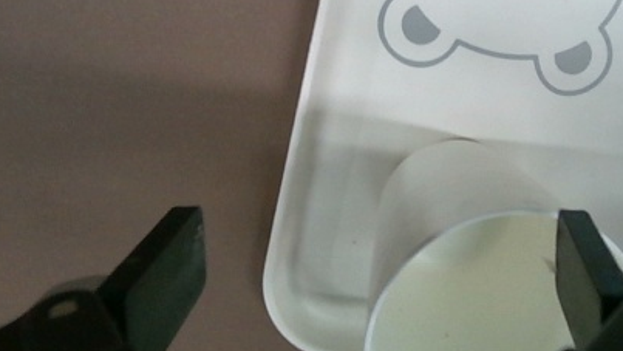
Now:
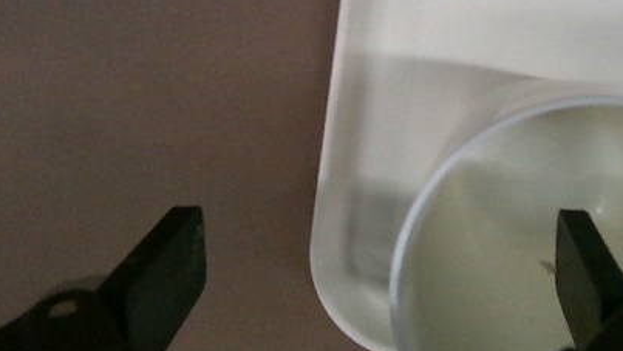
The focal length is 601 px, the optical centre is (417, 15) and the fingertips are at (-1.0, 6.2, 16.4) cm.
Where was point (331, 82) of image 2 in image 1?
[293, 129]
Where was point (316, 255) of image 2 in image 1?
[268, 276]
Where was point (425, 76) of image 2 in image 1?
[370, 131]
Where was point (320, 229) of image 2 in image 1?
[274, 255]
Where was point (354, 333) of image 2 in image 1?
[294, 338]
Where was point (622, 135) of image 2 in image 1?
[523, 184]
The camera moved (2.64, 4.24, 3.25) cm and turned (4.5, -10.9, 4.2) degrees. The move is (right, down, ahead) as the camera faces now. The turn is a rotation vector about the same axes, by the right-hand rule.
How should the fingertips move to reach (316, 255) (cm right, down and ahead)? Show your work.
Same point in image 1: (268, 276)
Lens distortion: small
With the camera's turn undone = (268, 276) rotated by (-4.5, 10.9, -4.2) degrees = (403, 333)
Shift in x = 403 - 316 = 87 px
Pixels from centre = 403 - 417 = -14 px
Depth = (focal length * move right - pixels from centre * move ahead) / shift = (601 * 2.64 - (-14) * 3.25) / 87 = (1586.64 - (-45.5)) / 87 = 1632.14 / 87 = 18.8 cm
Right of the camera = (x - centre x) * depth / focal length = (316 - 417) * 18.8 / 601 = -3.2 cm
Down from the camera = (y - centre y) * depth / focal length = (255 - 15) * 18.8 / 601 = 7.5 cm
Offset = (right, down, depth) - fingertips = (-3.2, 7.5, 18.8) - (-1.0, 6.2, 16.4) = (-2.2, 1.3, 2.4) cm
Between the fingers? no
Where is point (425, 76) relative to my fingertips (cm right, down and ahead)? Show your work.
Same point in image 1: (370, 131)
Lens distortion: small
With the camera's turn undone = (370, 131) rotated by (-4.5, 10.9, -4.2) degrees = (495, 181)
Shift in y = 181 - 76 = 105 px
Pixels from centre = 181 - 15 = 166 px
Depth = (focal length * move down - pixels from centre * move ahead) / shift = (601 * 4.24 - 166 * 3.25) / 105 = (2548.24 - 539.5) / 105 = 2008.74 / 105 = 19.1 cm
Right of the camera = (x - centre x) * depth / focal length = (425 - 417) * 19.1 / 601 = 0.3 cm
Down from the camera = (y - centre y) * depth / focal length = (76 - 15) * 19.1 / 601 = 1.9 cm
Offset = (right, down, depth) - fingertips = (0.3, 1.9, 19.1) - (-1.0, 6.2, 16.4) = (1.3, -4.3, 2.7) cm
Between the fingers? no
